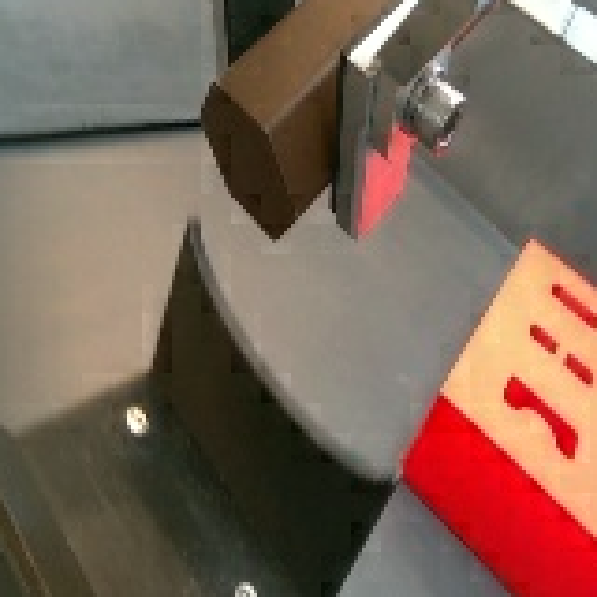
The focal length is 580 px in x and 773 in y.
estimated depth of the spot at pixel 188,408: 27.3 cm
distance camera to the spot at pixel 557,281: 44.1 cm
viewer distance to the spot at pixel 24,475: 21.9 cm
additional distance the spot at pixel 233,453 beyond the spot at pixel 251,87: 13.9 cm
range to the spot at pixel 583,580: 28.3 cm
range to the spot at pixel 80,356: 28.4 cm
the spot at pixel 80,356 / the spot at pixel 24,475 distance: 7.1 cm
